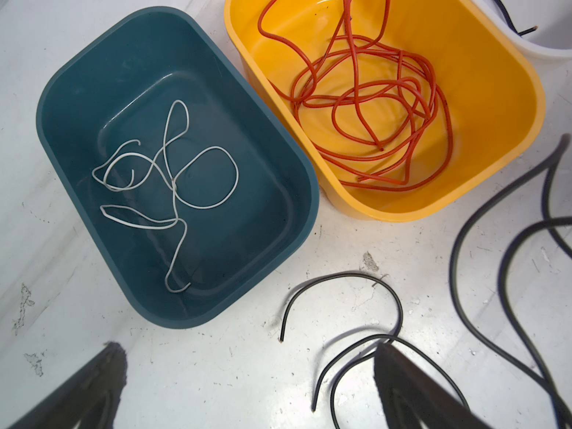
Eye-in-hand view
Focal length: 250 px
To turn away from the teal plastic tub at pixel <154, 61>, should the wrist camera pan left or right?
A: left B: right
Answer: B
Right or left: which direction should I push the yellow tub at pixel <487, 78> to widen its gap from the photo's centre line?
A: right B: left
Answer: A
